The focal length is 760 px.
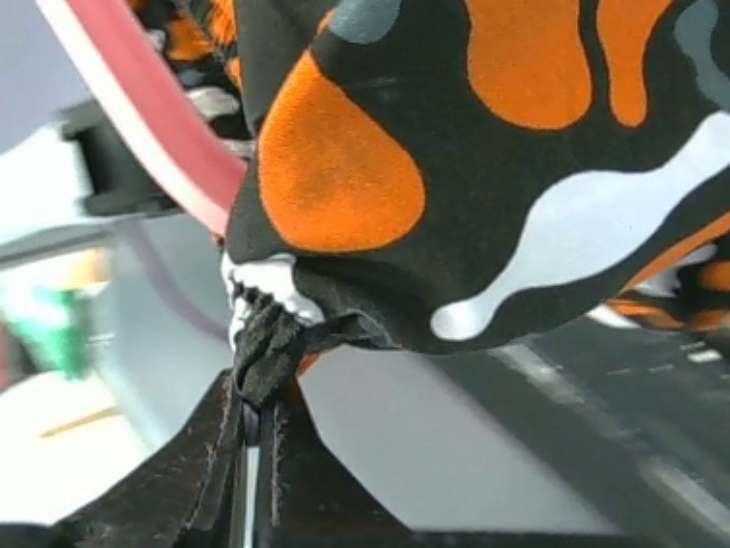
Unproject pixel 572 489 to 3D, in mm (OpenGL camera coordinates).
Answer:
(111, -117, -421)

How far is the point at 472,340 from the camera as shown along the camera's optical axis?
0.419ft

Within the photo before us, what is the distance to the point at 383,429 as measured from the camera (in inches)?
21.12

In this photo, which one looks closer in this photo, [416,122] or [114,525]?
[114,525]

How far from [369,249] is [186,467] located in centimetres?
4.3

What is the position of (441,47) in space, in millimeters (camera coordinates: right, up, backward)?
(11, 34, -116)

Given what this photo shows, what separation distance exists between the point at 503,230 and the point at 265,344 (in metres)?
0.042

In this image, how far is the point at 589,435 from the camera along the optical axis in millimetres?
403

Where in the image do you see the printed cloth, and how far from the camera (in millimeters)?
[520, 80], 122 millimeters

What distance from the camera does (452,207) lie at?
0.393 feet

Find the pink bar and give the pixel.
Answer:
[97, 41]

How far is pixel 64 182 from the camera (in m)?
0.435

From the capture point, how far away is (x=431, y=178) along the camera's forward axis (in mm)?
118

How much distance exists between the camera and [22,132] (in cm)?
72.6

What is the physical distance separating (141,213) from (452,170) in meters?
0.359

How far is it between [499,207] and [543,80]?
0.021m

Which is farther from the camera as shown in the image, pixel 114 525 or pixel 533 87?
pixel 533 87

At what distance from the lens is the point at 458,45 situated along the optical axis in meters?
0.117

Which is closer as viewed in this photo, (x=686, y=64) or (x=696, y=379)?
(x=686, y=64)
